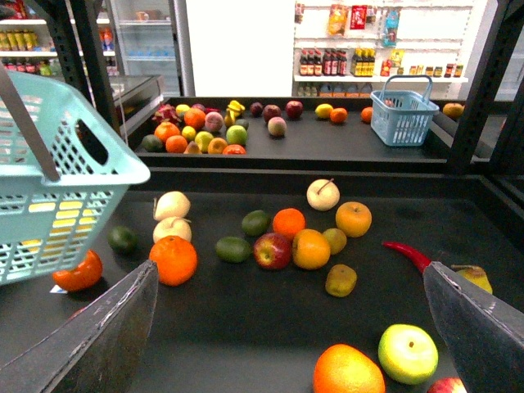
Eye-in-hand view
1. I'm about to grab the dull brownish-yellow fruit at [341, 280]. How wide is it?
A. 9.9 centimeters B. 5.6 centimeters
B. 5.6 centimeters
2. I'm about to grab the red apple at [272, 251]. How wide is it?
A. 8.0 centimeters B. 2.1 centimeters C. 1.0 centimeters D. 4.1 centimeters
A. 8.0 centimeters
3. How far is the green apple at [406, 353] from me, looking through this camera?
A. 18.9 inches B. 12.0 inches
A. 18.9 inches
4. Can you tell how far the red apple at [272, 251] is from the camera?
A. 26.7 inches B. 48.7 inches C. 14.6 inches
A. 26.7 inches
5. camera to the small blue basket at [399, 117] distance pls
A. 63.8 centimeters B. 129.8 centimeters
B. 129.8 centimeters
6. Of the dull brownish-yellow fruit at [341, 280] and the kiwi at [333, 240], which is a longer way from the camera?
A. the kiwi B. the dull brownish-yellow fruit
A. the kiwi
